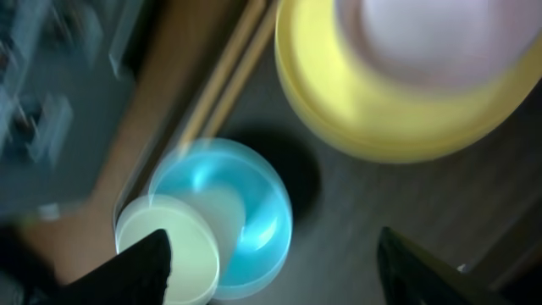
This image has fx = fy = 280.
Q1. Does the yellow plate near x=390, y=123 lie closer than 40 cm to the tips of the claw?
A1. Yep.

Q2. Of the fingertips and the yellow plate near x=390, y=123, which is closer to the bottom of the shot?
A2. The fingertips.

